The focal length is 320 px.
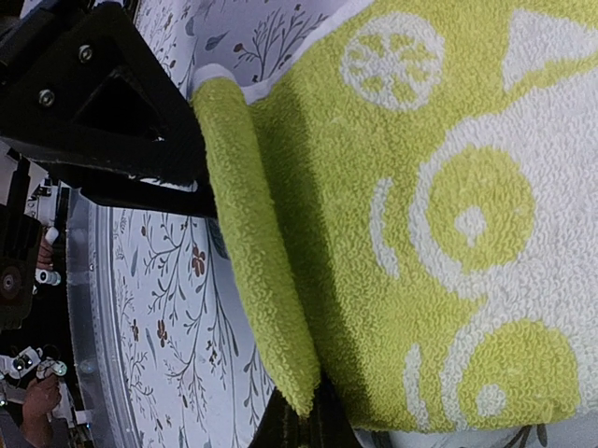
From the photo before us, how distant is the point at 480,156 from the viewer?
0.199 feet

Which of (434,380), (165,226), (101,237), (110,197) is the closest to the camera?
(434,380)

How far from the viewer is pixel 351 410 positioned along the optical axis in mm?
78

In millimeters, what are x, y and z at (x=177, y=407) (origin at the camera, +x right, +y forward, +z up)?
(-81, 175, -123)

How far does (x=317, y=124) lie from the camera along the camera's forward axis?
0.09 m

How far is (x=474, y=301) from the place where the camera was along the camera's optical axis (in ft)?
0.20

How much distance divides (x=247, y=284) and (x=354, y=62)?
71 millimetres

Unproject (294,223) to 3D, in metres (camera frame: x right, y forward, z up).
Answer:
(-0.002, 0.097, -0.001)

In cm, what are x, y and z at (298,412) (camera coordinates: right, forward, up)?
(0.0, 7.0, -4.7)

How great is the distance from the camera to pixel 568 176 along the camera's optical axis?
4.8cm

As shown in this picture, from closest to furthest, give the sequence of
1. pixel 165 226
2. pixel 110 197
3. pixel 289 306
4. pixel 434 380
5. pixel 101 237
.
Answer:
1. pixel 434 380
2. pixel 289 306
3. pixel 110 197
4. pixel 165 226
5. pixel 101 237

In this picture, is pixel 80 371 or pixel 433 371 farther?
pixel 80 371

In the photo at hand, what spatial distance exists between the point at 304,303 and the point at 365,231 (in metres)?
0.03

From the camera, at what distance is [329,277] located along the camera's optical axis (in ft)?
0.28

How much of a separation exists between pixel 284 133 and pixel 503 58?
0.07m

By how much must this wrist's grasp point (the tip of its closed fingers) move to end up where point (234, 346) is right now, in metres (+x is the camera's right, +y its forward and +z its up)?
(-0.031, 0.040, -0.004)

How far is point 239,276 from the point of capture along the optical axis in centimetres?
8.7

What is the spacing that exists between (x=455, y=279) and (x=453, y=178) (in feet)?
0.07

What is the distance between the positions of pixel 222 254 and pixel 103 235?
26.7cm

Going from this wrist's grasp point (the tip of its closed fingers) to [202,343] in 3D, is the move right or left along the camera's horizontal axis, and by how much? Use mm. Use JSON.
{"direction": "left", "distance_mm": 52}

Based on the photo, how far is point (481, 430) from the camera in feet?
0.20

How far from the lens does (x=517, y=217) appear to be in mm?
55

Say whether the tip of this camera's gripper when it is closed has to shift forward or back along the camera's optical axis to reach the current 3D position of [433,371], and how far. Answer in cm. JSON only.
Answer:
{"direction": "back", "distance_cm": 3.0}

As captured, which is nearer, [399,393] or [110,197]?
[399,393]

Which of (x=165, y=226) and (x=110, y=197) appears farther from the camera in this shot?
(x=165, y=226)

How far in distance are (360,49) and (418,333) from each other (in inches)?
3.14

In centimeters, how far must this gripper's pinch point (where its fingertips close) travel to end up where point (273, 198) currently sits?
6.2
